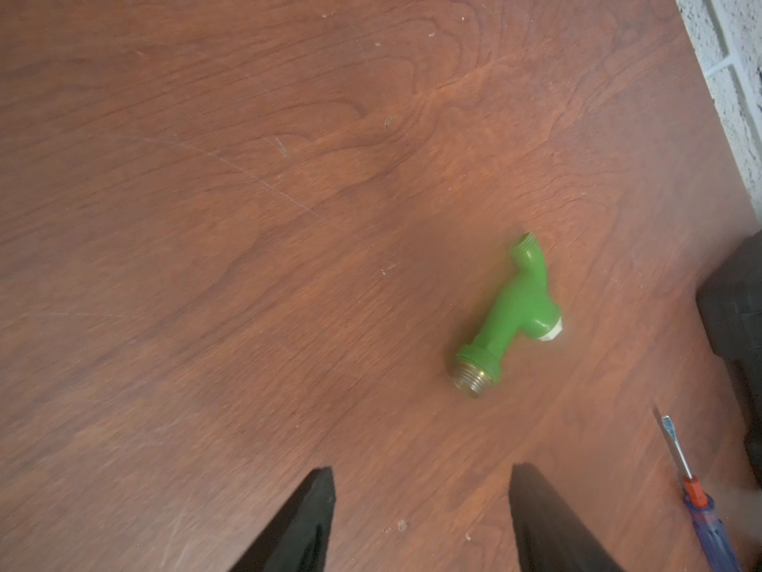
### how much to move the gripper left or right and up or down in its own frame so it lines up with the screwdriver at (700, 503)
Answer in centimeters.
right by 24.2 cm, down by 19.5 cm

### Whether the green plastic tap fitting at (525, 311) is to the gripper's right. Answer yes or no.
yes

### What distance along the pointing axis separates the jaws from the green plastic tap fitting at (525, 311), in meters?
0.108 m

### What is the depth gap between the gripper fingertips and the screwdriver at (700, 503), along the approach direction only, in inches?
4.3 in

